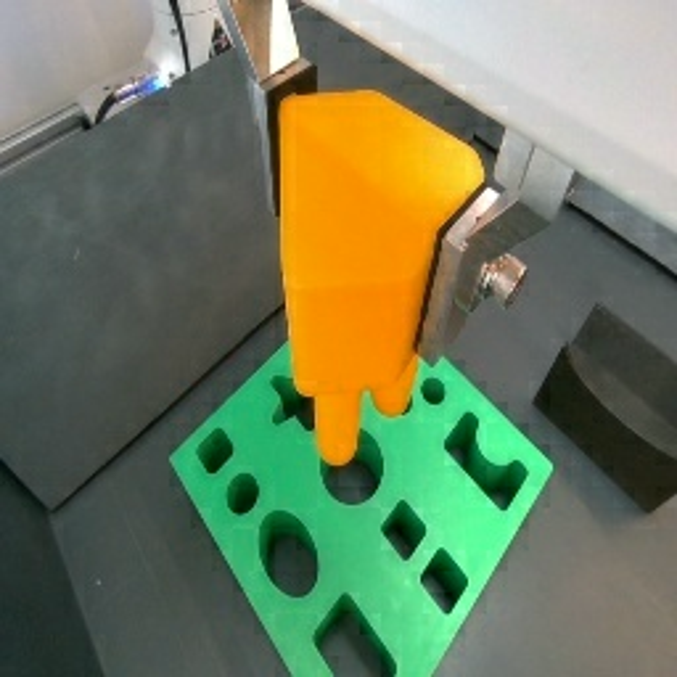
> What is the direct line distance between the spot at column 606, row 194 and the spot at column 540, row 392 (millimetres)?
The distance from the spot at column 606, row 194 to the spot at column 540, row 392 is 294 mm.
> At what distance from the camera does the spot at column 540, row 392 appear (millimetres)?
The distance from the camera to the spot at column 540, row 392 is 409 mm.
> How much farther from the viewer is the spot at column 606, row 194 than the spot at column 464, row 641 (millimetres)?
The extra depth of the spot at column 606, row 194 over the spot at column 464, row 641 is 231 mm.
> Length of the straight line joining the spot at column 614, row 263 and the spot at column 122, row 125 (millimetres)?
As the crow flies, the spot at column 614, row 263 to the spot at column 122, row 125 is 566 mm.
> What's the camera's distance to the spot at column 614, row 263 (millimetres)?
The estimated depth of the spot at column 614, row 263 from the camera is 506 mm.
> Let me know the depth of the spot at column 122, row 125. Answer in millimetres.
Along the camera's viewing axis, the spot at column 122, row 125 is 390 mm out.
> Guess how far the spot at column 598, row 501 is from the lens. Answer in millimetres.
The camera sees the spot at column 598, row 501 at a depth of 376 mm.
